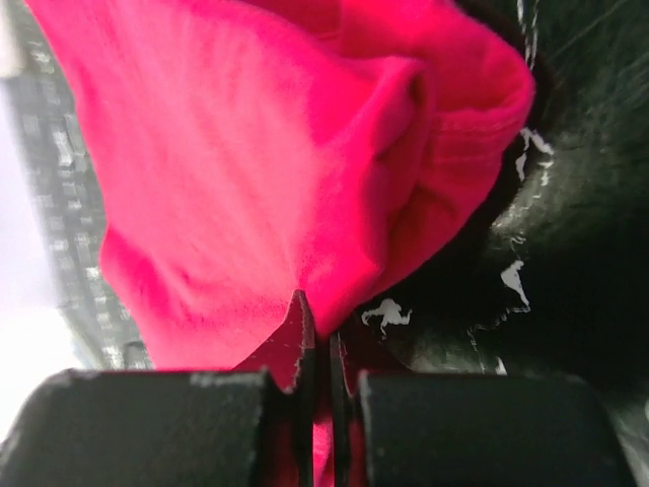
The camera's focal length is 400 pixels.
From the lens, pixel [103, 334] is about 511 mm away.
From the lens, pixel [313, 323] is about 109 mm away.
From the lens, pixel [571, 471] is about 29 mm away.
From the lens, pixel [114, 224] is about 240 mm away.
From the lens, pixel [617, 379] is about 93 mm away.
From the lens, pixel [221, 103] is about 127 mm away.
